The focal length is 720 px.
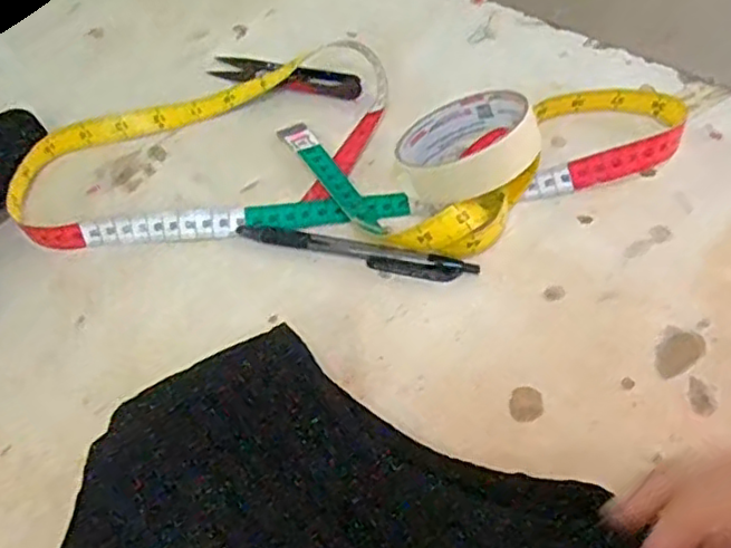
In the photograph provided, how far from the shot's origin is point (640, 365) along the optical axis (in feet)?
1.188

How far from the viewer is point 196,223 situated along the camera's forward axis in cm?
43.7

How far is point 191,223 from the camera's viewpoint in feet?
1.432

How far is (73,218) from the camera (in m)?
0.448

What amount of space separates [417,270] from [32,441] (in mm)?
220

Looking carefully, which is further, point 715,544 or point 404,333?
point 404,333

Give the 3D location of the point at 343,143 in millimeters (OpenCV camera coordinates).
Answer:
(-15, -86, 475)

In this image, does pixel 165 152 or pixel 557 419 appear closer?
pixel 557 419

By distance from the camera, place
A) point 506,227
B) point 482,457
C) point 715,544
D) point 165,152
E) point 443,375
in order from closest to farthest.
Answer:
point 715,544 → point 482,457 → point 443,375 → point 506,227 → point 165,152

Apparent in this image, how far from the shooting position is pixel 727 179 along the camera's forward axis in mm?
424

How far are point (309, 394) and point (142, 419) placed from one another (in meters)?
0.079

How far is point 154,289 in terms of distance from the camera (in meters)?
0.418

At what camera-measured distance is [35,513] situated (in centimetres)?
34.3

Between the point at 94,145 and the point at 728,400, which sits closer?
the point at 728,400

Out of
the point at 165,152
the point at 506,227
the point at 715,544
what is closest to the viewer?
the point at 715,544

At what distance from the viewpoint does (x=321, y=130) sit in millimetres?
482

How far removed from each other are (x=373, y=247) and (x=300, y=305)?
0.176 feet

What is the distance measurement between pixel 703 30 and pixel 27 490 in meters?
2.165

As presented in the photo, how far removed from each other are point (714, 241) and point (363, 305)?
0.200 metres

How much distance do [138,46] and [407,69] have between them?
0.214 meters

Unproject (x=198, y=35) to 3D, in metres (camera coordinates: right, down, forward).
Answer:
(-0.128, -0.182, 0.556)

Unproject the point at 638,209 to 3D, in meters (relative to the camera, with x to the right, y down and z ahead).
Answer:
(0.161, -0.038, 0.420)

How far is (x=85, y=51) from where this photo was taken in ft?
1.837
